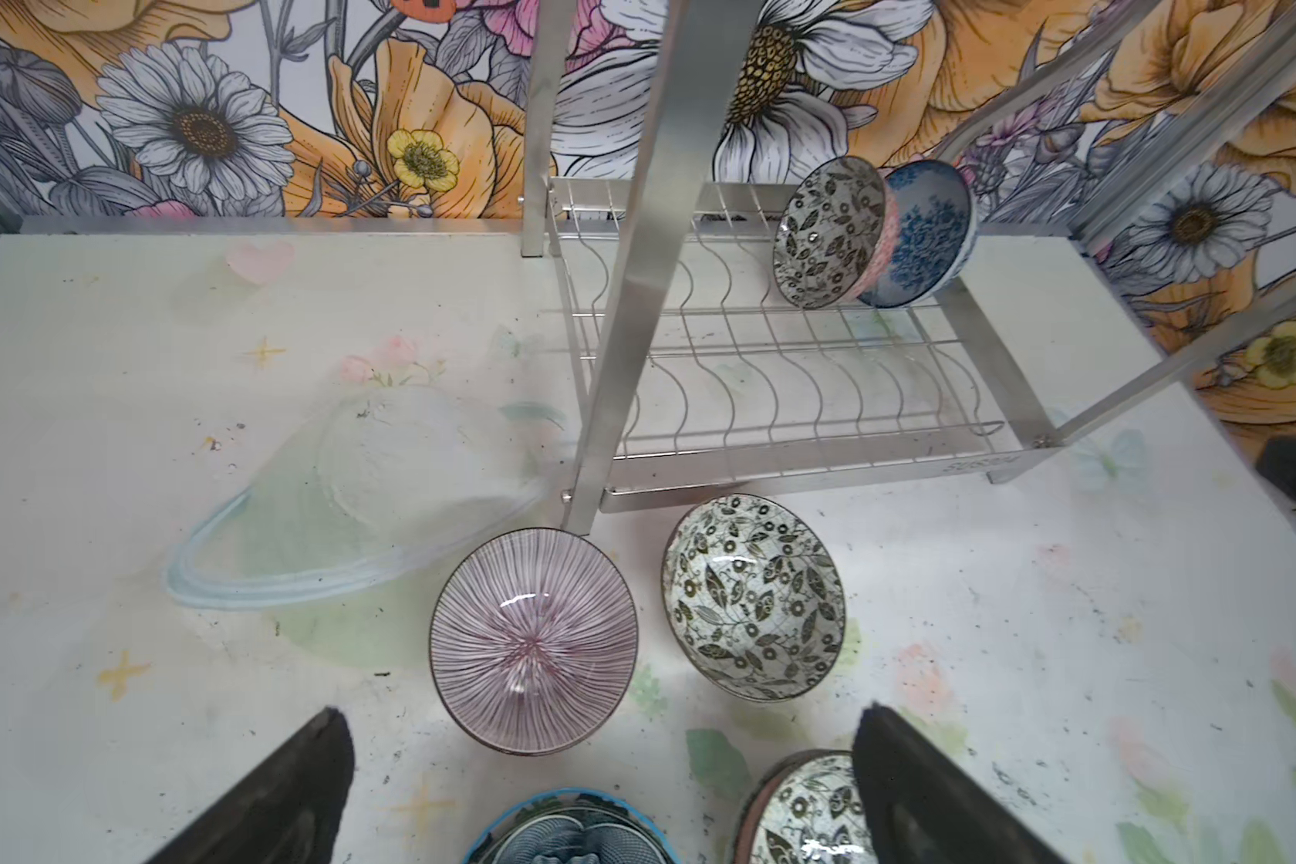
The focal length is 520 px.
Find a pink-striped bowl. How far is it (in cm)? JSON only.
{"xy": [535, 609], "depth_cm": 33.4}
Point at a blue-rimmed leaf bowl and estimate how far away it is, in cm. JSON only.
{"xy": [936, 204], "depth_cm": 47.2}
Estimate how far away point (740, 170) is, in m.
0.544
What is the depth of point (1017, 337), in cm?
55.4
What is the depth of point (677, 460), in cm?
41.7
